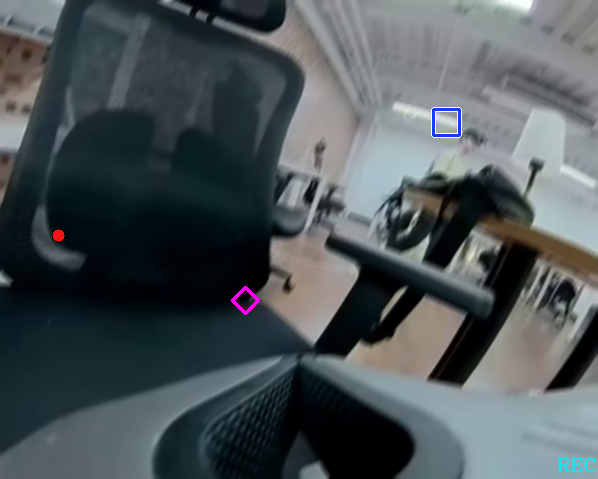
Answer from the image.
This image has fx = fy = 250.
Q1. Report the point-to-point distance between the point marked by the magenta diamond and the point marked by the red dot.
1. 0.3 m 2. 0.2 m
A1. 1

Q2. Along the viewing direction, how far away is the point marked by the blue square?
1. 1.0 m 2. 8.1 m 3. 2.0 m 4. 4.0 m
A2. 4

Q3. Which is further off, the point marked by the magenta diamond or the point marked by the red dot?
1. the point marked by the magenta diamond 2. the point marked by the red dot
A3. 1

